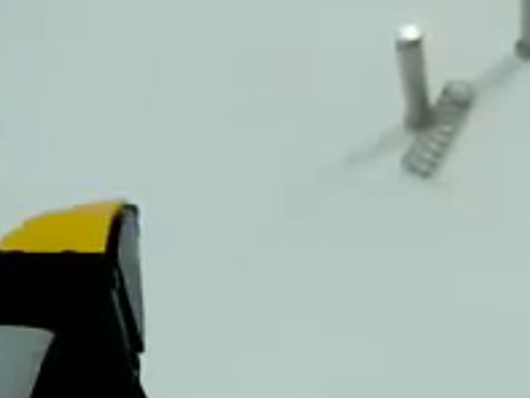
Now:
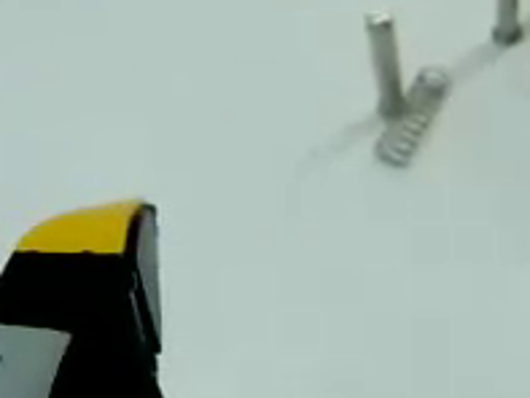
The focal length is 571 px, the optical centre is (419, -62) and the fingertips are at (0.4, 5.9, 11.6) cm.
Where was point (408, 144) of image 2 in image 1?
[435, 156]
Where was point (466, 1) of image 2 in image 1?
[490, 14]
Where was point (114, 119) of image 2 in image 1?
[138, 130]
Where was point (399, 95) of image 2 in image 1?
[426, 108]
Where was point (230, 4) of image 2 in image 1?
[256, 16]
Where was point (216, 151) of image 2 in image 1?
[242, 163]
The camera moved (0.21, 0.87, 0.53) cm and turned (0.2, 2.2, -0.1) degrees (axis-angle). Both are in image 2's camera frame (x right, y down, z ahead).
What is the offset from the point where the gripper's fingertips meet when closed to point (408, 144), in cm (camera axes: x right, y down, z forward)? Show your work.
In image 1: (435, 156)
Lens distortion: too large to triangulate
Depth by eye ≈ 24.5 cm
Right of the camera ≈ -0.5 cm
Down from the camera ≈ 9.3 cm
Offset = (right, down, depth) - fingertips = (-0.5, 9.3, 24.5) - (0.4, 5.9, 11.6) = (-0.9, 3.4, 12.9) cm
Between the fingers? no
